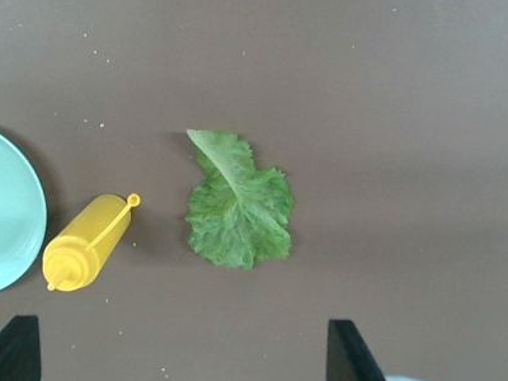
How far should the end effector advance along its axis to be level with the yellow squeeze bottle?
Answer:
approx. 225 mm
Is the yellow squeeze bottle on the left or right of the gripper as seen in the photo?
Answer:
left
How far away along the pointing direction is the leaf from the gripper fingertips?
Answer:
approx. 356 mm
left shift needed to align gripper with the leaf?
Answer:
no
